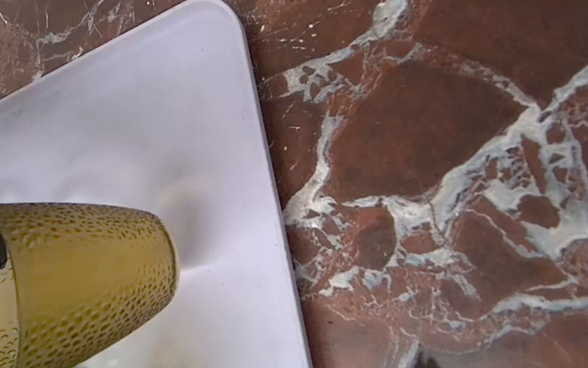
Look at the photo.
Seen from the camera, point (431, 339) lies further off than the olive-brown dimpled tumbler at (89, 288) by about 4 centimetres.
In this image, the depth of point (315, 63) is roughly 27 centimetres.
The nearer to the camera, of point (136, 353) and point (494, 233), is point (494, 233).
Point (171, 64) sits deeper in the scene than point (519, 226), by 6 centimetres.
